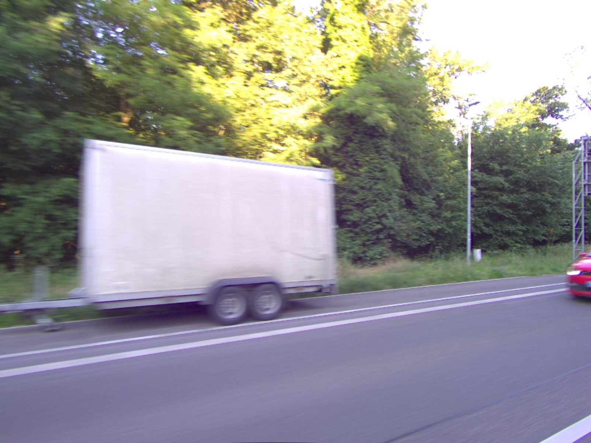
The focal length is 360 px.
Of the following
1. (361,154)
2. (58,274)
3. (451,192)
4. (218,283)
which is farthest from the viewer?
(451,192)

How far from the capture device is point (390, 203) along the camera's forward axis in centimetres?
1724

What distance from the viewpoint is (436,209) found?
2129cm

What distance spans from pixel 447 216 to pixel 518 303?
13597mm

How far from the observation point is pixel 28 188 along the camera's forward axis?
10.7 m

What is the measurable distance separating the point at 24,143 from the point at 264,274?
855 cm

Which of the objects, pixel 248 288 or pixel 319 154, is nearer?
pixel 248 288

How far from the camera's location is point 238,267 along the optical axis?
640cm

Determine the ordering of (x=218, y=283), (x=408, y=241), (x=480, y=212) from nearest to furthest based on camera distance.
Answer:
1. (x=218, y=283)
2. (x=408, y=241)
3. (x=480, y=212)

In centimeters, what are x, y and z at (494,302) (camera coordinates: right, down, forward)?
(430, 169, 813)

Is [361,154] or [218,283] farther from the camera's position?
[361,154]

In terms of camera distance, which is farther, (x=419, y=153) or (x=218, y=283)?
(x=419, y=153)

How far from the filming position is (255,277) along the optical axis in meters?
6.44

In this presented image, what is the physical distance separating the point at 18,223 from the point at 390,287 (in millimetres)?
10801

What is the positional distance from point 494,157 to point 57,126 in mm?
25330

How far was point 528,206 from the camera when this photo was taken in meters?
24.6

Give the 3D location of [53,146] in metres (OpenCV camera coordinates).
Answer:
(-6.98, -2.07, 10.14)

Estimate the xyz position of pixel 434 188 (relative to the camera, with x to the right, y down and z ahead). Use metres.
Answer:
(7.73, -1.75, 20.69)

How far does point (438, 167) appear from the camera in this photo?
2164 centimetres

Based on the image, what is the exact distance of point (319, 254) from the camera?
7423 millimetres

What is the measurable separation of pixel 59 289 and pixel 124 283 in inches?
241

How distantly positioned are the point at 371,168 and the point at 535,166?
39.5 feet

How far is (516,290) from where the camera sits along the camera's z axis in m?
10.0
